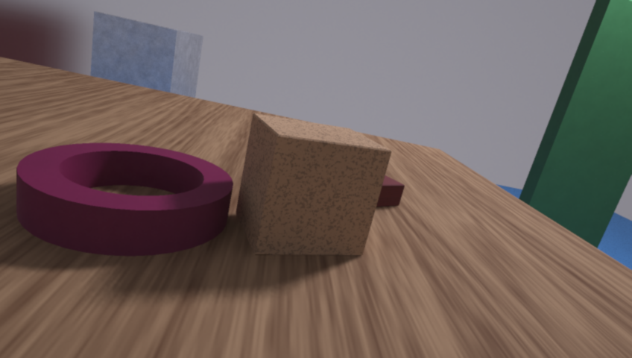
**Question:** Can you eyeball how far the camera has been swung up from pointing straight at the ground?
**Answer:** approx. 74 degrees

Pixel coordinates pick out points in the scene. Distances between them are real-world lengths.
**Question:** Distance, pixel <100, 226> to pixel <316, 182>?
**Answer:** approx. 10.5 cm

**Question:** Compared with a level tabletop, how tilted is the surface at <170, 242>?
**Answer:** approx. 90 degrees

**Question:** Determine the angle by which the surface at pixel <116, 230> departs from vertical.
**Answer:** approx. 0 degrees

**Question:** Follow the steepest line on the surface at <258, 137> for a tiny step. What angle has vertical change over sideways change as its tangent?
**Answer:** approx. 90 degrees

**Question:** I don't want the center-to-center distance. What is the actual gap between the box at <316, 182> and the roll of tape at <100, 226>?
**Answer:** approx. 0.6 cm

